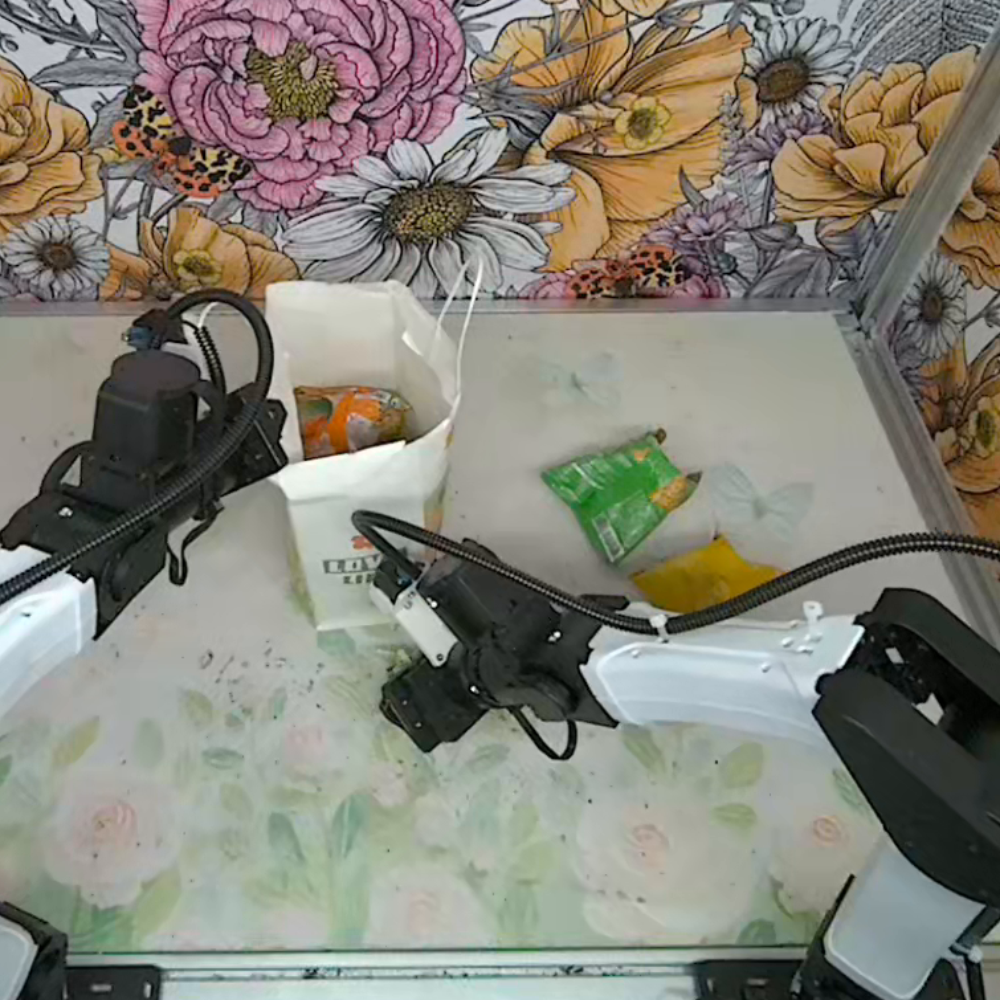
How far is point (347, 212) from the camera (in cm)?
116.9
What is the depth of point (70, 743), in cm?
89.1
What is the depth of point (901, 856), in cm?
50.7
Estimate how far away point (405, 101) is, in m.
1.061
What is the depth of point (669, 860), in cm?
83.6
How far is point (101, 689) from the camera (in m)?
0.933
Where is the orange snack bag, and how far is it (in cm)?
(330, 420), 96.2 cm
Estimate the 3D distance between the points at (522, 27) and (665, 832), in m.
0.753
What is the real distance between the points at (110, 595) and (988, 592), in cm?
92.4
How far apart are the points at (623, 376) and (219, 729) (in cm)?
60.4
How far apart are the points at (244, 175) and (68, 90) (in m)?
0.205
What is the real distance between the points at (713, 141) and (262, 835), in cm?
83.5
